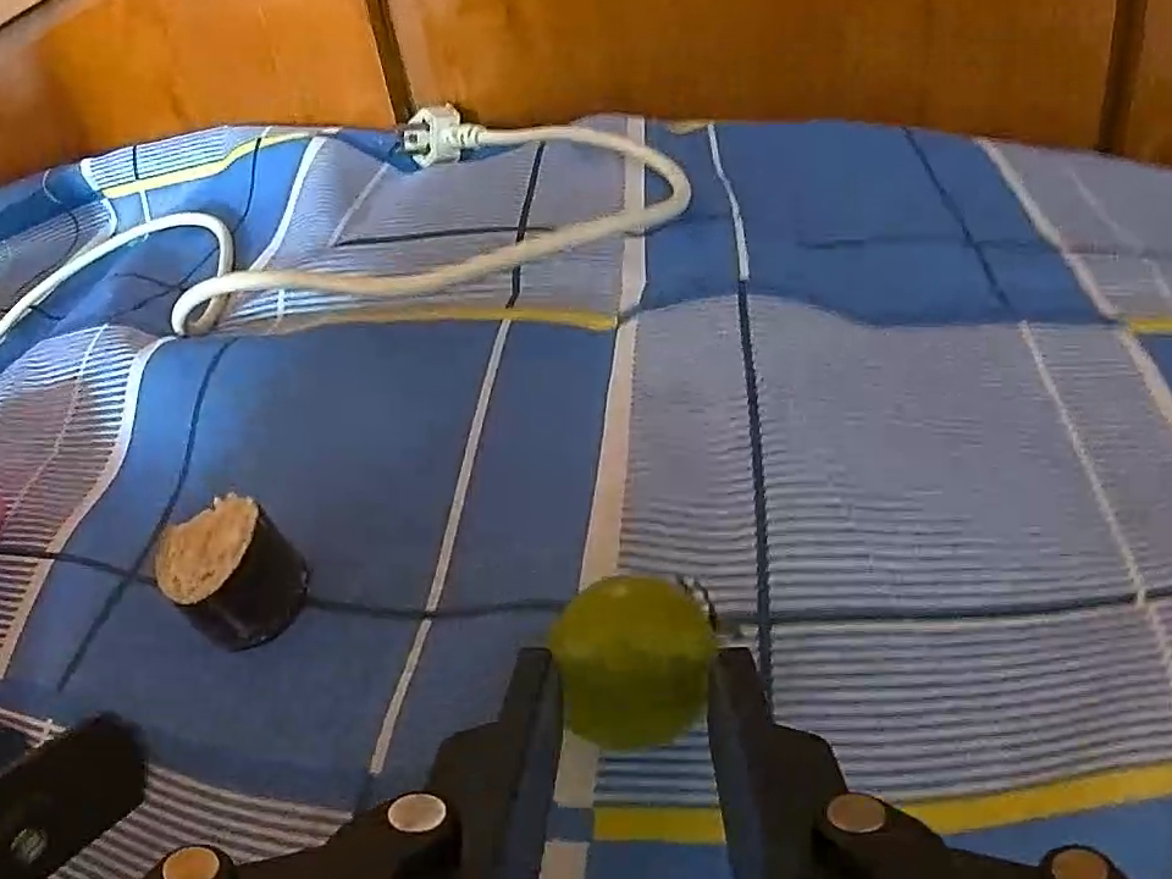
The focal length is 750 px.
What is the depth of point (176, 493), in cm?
19.7
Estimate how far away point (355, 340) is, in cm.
23.4
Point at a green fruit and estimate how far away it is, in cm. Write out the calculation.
Position in the image: (633, 643)
Edges: (616, 576), (656, 743)
Apparent size = sqrt((656 - 616)**2 + (743 - 576)**2) = 172 px
Actual size ~ 3.1 cm
Depth = focal length * actual size / apparent size = 750 * 3.1 / 172 = 13.5 cm
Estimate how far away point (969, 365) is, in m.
0.210
